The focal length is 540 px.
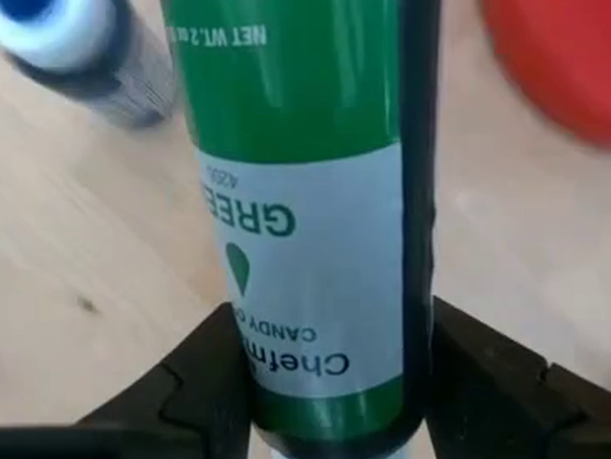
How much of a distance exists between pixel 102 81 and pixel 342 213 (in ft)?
0.322

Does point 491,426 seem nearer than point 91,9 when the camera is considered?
Yes

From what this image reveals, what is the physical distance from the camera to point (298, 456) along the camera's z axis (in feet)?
0.285

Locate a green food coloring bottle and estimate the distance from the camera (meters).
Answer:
(305, 205), 0.067 meters

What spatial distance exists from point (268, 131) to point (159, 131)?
0.157m

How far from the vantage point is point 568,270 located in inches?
8.55

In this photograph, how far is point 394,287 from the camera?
75mm

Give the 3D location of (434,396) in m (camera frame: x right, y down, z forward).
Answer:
(0.021, 0.027, 0.090)

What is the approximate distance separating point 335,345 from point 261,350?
0.011 meters

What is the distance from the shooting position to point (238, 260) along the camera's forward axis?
0.244 feet

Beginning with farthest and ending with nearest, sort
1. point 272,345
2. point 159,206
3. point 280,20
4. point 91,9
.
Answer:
point 159,206
point 91,9
point 272,345
point 280,20

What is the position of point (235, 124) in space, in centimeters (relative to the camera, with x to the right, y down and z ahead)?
(-0.8, -1.2, 6.4)

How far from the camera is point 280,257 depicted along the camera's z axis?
0.071 m

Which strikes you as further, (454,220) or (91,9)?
(454,220)

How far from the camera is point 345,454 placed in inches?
3.33

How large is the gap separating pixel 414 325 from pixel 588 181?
16.8 centimetres

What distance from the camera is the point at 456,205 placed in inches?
8.43

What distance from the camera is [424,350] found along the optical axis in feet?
0.282
